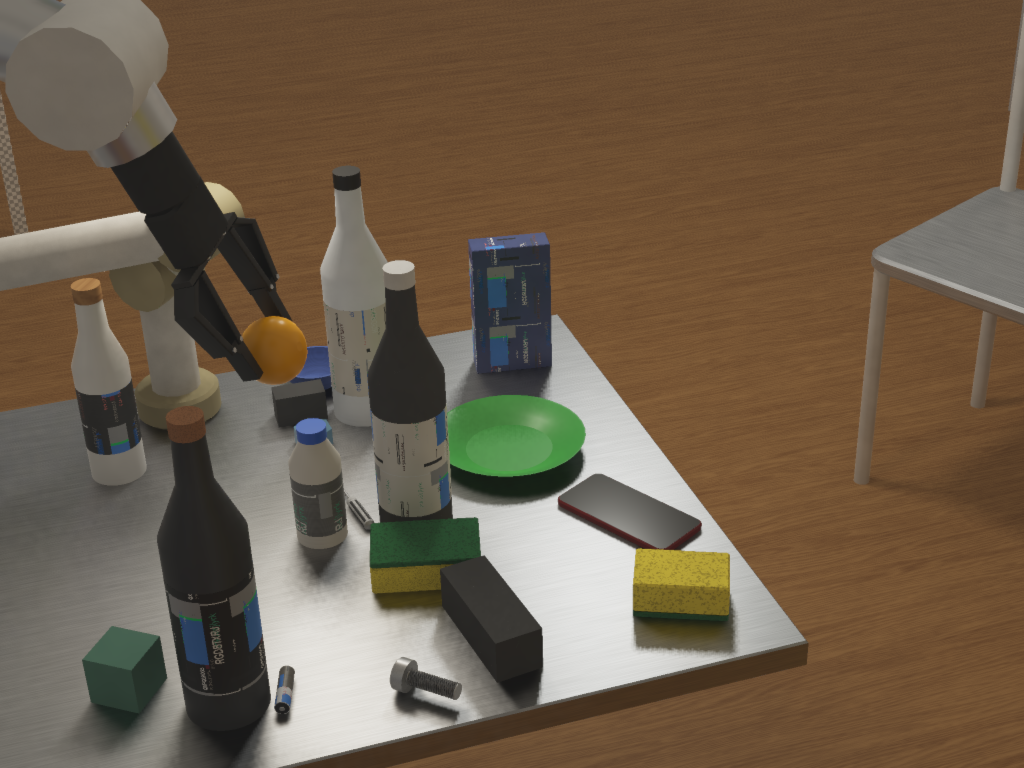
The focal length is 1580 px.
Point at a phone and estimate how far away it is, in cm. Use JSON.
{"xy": [629, 513], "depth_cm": 164.2}
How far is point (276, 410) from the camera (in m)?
1.819
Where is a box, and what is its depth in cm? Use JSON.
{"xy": [510, 302], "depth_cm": 188.0}
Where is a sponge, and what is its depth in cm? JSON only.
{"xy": [681, 584], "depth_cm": 148.5}
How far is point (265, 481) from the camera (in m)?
1.729
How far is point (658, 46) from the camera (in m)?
5.099
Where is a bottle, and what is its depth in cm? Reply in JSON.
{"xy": [317, 487], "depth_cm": 158.0}
